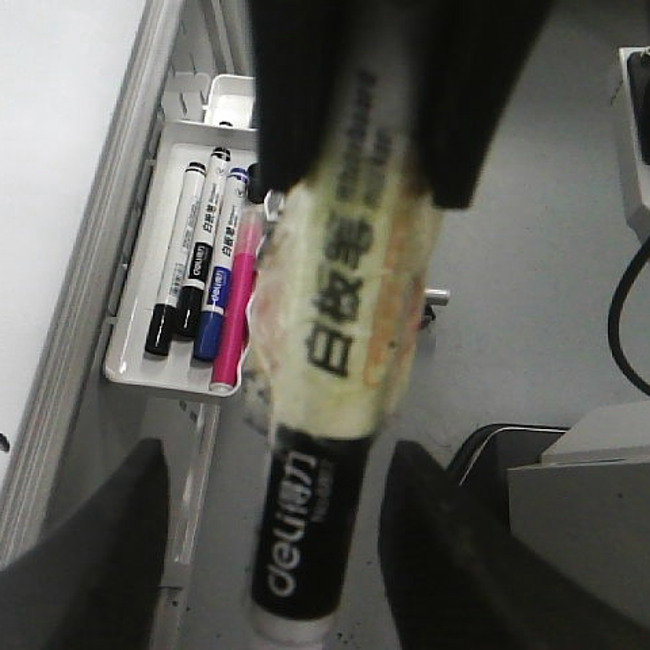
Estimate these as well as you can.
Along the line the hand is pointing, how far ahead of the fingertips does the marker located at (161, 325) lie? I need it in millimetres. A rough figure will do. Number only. 301
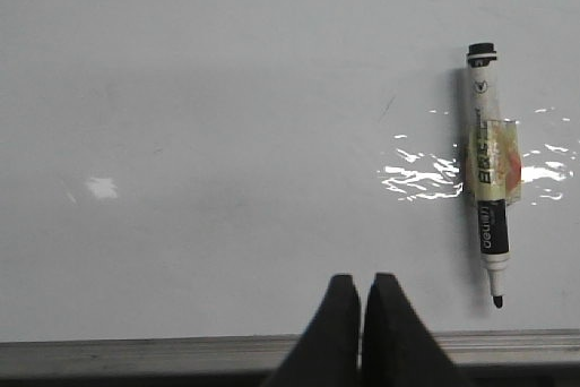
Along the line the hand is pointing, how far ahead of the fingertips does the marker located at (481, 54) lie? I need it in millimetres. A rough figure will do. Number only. 184
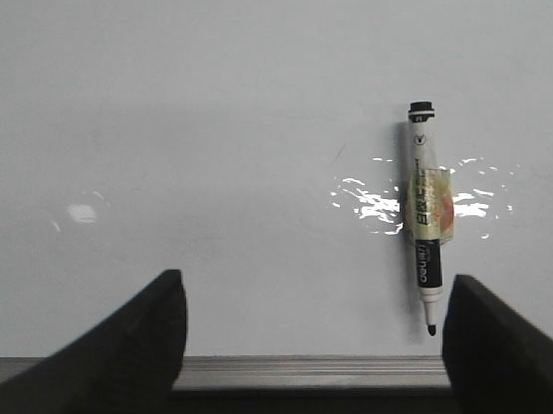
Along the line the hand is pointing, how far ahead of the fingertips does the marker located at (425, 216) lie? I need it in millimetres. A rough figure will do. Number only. 159
